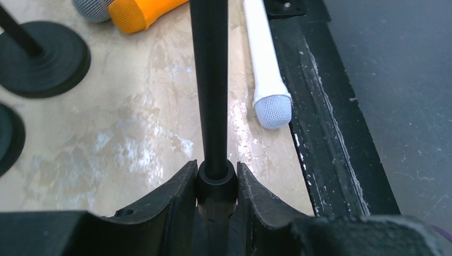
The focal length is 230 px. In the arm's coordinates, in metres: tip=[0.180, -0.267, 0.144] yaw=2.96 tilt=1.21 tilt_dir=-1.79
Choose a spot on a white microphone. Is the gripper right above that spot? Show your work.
White microphone: at (272, 103)
Going straight down, the gripper lands at: (217, 167)
Offset right in the image ≈ 0.068 m
Offset up in the image ≈ 0.098 m
Image right, in the arm's axes = (cos(yaw), sin(yaw)) = (cos(2.96), sin(2.96)) = (-0.984, 0.181)
Image up, in the arm's axes = (-sin(yaw), cos(yaw)) = (-0.181, -0.984)
Move = offset right × image right + offset up × image up = 0.068 × (-0.984, 0.181) + 0.098 × (-0.181, -0.984) = (-0.085, -0.084) m
Goal = tip + move = (0.180, -0.267) + (-0.085, -0.084) = (0.095, -0.351) m
Distance to move = √((-0.085)² + (-0.084)²) = 0.120 m
Lined up (within 0.02 m)? 0.120 ≥ 0.02, so no
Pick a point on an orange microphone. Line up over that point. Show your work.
Orange microphone: at (134, 13)
Going straight down, the gripper lands at: (217, 167)
Offset right in the image ≈ -0.109 m
Offset up in the image ≈ 0.217 m
Image right, in the arm's axes = (cos(yaw), sin(yaw)) = (cos(2.96), sin(2.96)) = (-0.984, 0.181)
Image up, in the arm's axes = (-sin(yaw), cos(yaw)) = (-0.181, -0.984)
Move = offset right × image right + offset up × image up = -0.109 × (-0.984, 0.181) + 0.217 × (-0.181, -0.984) = (0.068, -0.233) m
Goal = tip + move = (0.180, -0.267) + (0.068, -0.233) = (0.248, -0.500) m
Distance to move = √(0.068² + (-0.233)²) = 0.243 m
Lined up already (within 0.02 m)? 0.243 ≥ 0.02, so no
